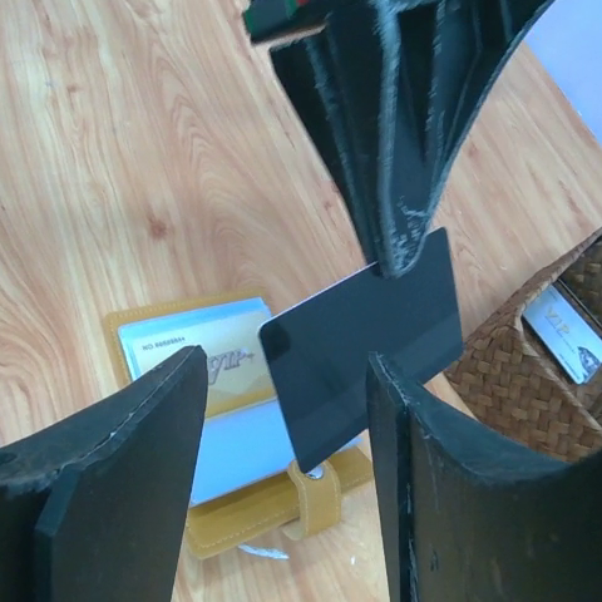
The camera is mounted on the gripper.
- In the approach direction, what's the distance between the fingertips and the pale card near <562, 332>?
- ~18.5 cm
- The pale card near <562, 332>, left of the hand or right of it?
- right
